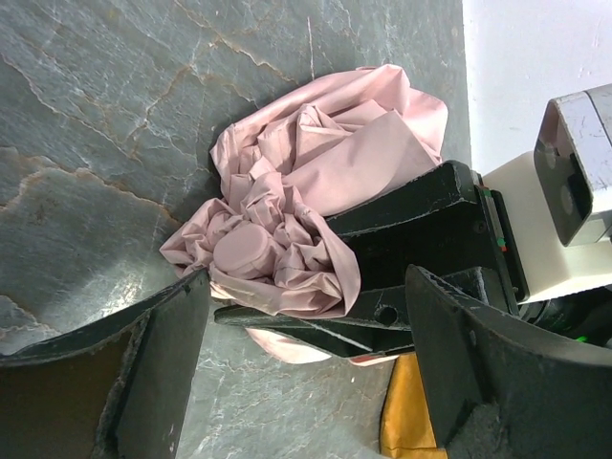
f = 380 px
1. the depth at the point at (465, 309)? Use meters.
0.101 m
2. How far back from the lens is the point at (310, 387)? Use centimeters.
31.4 cm
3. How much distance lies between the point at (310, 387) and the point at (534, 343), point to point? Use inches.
10.4 in
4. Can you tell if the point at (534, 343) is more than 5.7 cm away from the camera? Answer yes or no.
Yes
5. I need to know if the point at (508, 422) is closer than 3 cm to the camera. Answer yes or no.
No
